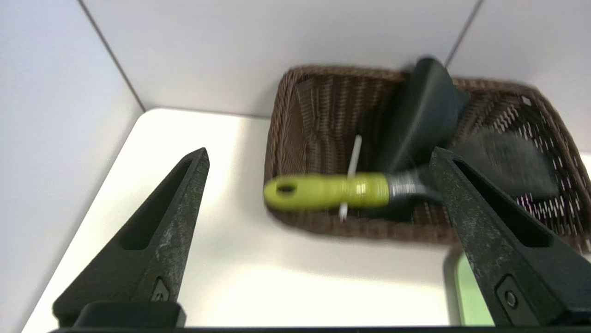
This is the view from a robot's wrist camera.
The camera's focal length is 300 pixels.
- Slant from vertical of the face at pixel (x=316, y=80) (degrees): 8 degrees
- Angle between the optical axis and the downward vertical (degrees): 33 degrees
